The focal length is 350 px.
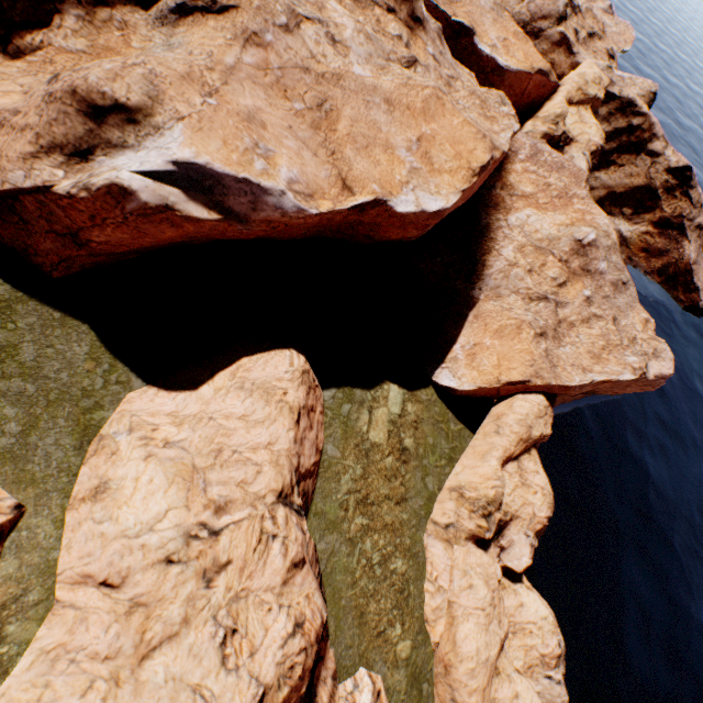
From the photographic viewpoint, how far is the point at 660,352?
30016 millimetres

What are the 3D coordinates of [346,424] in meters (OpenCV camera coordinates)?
(-0.29, 4.34, 20.91)

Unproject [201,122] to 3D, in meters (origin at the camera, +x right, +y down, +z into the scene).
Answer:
(-5.89, -9.00, 13.81)

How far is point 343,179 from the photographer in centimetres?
1770

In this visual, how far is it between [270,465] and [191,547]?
393 centimetres

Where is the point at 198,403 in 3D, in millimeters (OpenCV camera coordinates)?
(-6600, 2247, 15141)

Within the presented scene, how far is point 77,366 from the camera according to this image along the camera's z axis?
45.8 feet

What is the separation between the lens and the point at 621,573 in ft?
96.6

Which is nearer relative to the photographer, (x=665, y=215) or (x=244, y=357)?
(x=244, y=357)

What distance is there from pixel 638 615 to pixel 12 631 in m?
40.2

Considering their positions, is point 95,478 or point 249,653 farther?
point 95,478

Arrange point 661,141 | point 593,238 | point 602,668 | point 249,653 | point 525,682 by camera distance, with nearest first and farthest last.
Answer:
point 249,653
point 525,682
point 602,668
point 593,238
point 661,141

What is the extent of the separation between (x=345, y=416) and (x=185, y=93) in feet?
55.6

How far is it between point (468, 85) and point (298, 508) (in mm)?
36010

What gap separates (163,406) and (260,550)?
275 inches

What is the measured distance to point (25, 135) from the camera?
12.1 meters

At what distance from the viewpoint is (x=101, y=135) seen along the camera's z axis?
12.7m

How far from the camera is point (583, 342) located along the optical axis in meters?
29.5

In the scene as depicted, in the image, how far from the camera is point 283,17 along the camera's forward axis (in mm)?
19094

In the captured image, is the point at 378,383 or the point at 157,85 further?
the point at 378,383

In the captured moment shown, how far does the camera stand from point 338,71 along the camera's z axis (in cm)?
2077

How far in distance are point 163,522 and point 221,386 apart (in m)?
5.86

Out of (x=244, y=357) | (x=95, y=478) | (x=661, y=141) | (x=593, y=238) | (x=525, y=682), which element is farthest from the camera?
(x=661, y=141)
